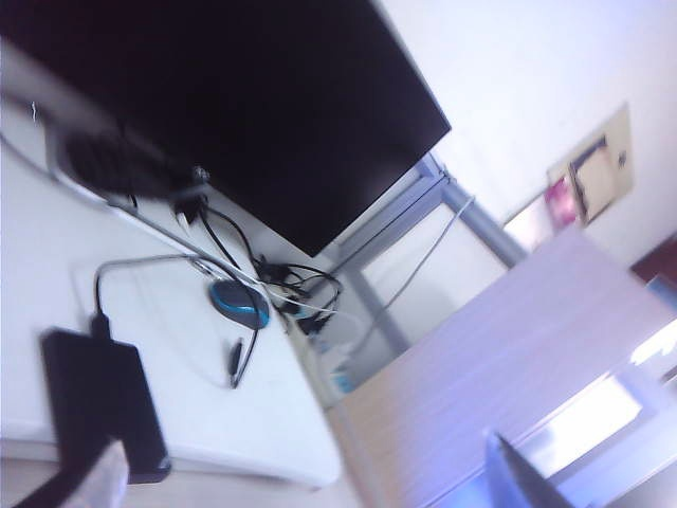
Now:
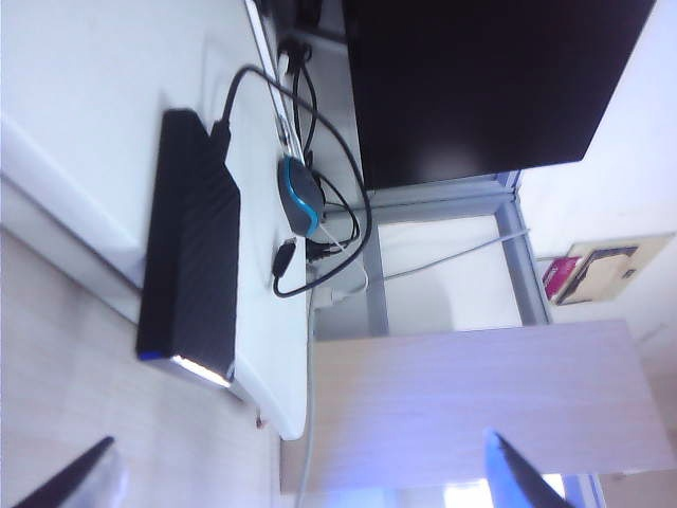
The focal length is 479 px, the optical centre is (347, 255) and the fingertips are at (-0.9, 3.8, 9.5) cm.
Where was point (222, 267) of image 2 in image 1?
[130, 402]
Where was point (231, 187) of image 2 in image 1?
[124, 350]
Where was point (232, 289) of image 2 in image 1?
[148, 411]
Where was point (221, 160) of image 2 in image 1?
[108, 339]
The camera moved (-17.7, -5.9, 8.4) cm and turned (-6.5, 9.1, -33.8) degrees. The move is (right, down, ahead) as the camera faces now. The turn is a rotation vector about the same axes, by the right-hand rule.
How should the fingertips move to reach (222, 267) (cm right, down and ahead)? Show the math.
Match in image 1: (130, 402)
Lens distortion: small
With the camera's turn undone = (130, 402) rotated by (6.5, -9.1, 33.8) degrees = (3, 179)
Parallax in x = 3 - 222 = -219 px
Pixels from centre = 3 - 347 = -344 px
Depth = (focal length × move right - pixels from centre × move ahead) / parallax = (479 × (-17.7) - (-344) × 8.4) / (-219) = (-8478.3 - (-2889.6)) / (-219) = -5588.7 / (-219) = 25.5 cm
Right of the camera = (x - centre x) × depth / focal length = (222 - 347) × 25.5 / 479 = -6.7 cm
Down from the camera = (y - centre y) × depth / focal length = (267 - 255) × 25.5 / 479 = 0.6 cm
From the fingertips = (right, down, depth) - fingertips = (-6.7, 0.6, 25.5) - (-0.9, 3.8, 9.5) = (-5.8, -3.2, 16.0) cm
Is that point where the fingertips would close? no
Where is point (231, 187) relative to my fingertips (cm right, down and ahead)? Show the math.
Match in image 1: (124, 350)
Lens distortion: small
With the camera's turn undone = (124, 350) rotated by (6.5, -9.1, 33.8) degrees = (26, 128)
Parallax in x = 26 - 231 = -205 px
Pixels from centre = 26 - 347 = -321 px
Depth = (focal length × move right - pixels from centre × move ahead) / parallax = (479 × (-17.7) - (-321) × 8.4) / (-205) = (-8478.3 - (-2696.4)) / (-205) = -5781.9 / (-205) = 28.2 cm
Right of the camera = (x - centre x) × depth / focal length = (231 - 347) × 28.2 / 479 = -6.8 cm
Down from the camera = (y - centre y) × depth / focal length = (187 - 255) × 28.2 / 479 = -4.0 cm
From the fingertips = (right, down, depth) - fingertips = (-6.8, -4.0, 28.2) - (-0.9, 3.8, 9.5) = (-5.9, -7.8, 18.7) cm
Is that point where the fingertips would close? no
